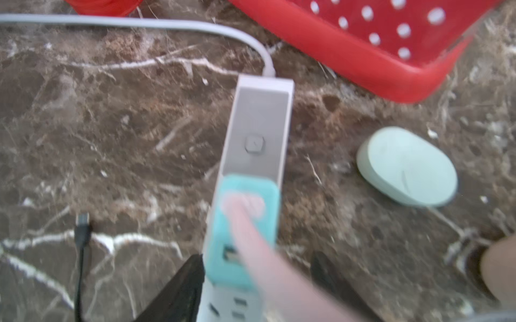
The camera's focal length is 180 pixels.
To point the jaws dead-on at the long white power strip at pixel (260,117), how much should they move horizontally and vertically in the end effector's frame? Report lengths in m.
0.001 metres to the right, then 0.055 metres up

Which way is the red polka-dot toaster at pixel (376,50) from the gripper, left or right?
Right

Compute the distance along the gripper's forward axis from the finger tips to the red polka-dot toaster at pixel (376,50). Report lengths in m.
Approximately 0.085 metres

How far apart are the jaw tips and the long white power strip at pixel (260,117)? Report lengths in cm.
Approximately 8.7 centimetres

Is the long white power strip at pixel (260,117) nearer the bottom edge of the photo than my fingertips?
No

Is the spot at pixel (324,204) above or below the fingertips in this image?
Above

